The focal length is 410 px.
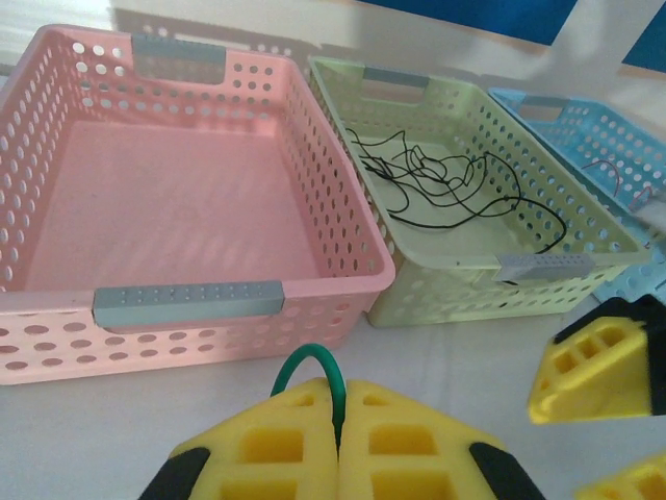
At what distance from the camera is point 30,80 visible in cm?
28.0

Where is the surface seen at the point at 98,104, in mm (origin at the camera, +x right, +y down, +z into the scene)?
(-216, -133, 372)

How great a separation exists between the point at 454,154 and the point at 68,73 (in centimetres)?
41.0

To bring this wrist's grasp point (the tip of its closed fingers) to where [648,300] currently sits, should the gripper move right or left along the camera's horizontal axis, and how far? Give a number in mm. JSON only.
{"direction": "right", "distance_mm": 144}

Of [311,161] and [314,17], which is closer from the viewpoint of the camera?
[311,161]

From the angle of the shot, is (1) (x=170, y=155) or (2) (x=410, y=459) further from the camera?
(1) (x=170, y=155)

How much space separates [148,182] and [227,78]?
13.0 cm

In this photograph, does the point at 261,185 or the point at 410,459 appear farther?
the point at 261,185

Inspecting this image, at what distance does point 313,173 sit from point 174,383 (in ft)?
0.614

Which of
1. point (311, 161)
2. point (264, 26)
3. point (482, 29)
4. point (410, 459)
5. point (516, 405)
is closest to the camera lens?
point (410, 459)

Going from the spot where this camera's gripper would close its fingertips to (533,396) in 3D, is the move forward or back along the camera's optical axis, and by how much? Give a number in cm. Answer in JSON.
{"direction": "forward", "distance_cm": 10.2}

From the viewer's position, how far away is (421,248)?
367 millimetres

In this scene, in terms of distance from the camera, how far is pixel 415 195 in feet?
1.394

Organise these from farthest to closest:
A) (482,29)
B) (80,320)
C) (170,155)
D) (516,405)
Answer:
(482,29) > (170,155) > (516,405) > (80,320)

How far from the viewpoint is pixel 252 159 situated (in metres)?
0.400

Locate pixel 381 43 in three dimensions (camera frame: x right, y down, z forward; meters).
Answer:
(0.058, -0.248, 0.490)

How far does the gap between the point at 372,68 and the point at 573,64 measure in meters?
0.321

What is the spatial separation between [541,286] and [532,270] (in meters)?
0.054

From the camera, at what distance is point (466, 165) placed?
0.487m

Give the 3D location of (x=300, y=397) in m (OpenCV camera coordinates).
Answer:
(-0.007, 0.030, 0.082)

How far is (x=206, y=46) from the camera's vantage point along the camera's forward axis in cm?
36.9

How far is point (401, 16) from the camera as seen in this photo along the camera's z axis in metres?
0.472

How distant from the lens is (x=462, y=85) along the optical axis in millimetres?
472

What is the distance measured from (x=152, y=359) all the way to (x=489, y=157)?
1.284 ft

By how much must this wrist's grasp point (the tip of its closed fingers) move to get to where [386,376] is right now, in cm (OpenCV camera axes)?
(3.3, 4.9, 17.5)

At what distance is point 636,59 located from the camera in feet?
1.872

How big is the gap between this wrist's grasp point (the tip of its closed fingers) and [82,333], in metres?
0.151
